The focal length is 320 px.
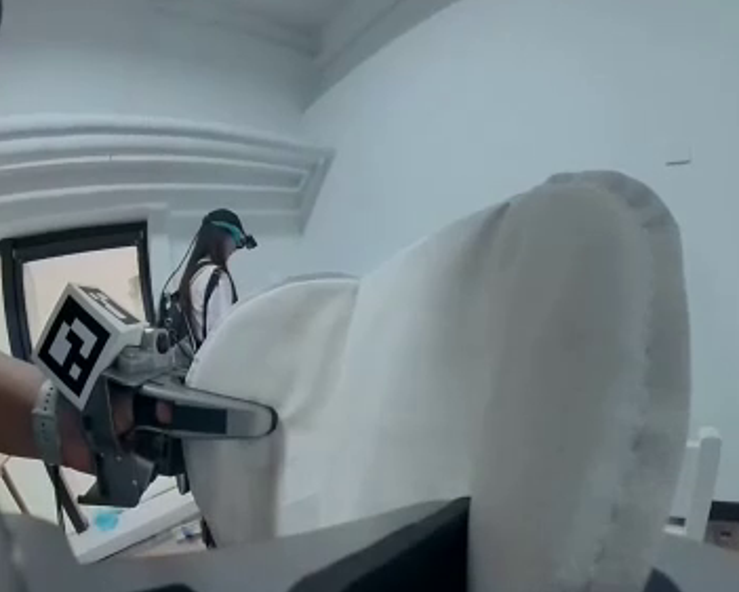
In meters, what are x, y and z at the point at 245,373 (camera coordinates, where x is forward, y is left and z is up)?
(0.273, 0.107, -0.062)

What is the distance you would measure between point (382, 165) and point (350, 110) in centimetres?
57.0

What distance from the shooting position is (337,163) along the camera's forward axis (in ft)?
7.414

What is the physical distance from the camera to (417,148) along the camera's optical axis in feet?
5.506

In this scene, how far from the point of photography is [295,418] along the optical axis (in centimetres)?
23.7

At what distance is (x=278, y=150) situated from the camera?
7.042 feet

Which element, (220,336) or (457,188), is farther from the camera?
(457,188)

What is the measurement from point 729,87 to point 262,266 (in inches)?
113.58

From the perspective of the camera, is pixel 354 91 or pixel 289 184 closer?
pixel 354 91

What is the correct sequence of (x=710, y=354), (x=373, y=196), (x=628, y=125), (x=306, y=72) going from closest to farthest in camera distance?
1. (x=710, y=354)
2. (x=628, y=125)
3. (x=373, y=196)
4. (x=306, y=72)

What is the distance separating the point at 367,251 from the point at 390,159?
57.0cm

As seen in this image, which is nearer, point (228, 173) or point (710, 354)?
point (710, 354)

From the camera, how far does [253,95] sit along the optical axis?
2.355m

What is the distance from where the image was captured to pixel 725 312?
61.2cm

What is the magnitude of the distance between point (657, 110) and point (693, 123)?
0.140 metres

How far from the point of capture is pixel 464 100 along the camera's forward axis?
142.4 cm

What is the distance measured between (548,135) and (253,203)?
83.20 inches

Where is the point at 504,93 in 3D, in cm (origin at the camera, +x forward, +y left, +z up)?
(125.7, -53.5, 94.4)

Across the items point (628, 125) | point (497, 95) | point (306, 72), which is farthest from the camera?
point (306, 72)

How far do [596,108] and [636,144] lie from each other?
0.733 feet

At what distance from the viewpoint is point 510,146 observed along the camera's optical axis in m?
1.252

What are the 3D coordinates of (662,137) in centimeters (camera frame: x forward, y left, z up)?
(75.9, -95.5, 62.2)

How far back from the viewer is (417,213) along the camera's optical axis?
5.590 feet
